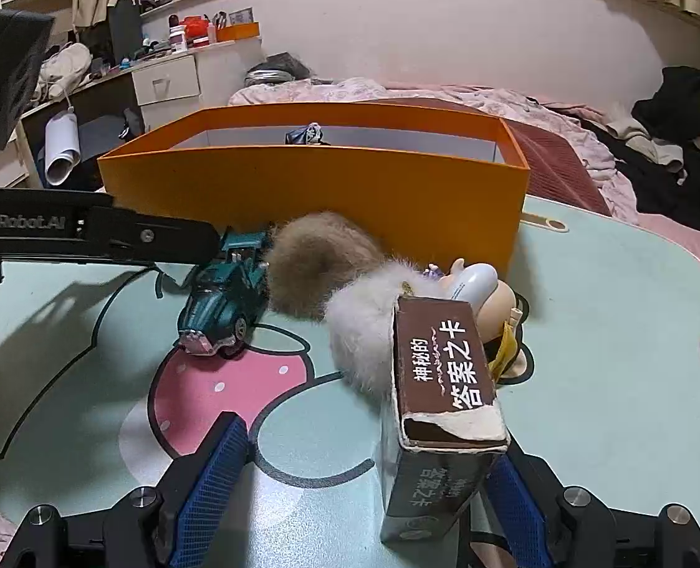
Query: Distance of the surface at <348, 32> from camera < 700 mm?
Result: No
Query: From the surface at <439, 145>, how far is the surface at <201, 507>, in mm? Number only.
Result: 271
Query: From the camera's point of view, is the surface at <682, 322> more than 80 mm away?
Result: Yes
Query: I want to know how far the surface at <473, 251> is from the surface at <682, 322>. I need it in mm. Number only.
Result: 143
Query: For the surface at <439, 145> and the surface at <603, 370>, whose distance to the camera is larger?
Result: surface at <439, 145>
Query: The surface at <473, 251> closer than the surface at <611, 240>?
Result: Yes
Query: Camera distance of the surface at <201, 507>, in mm? Number only.
Result: 74
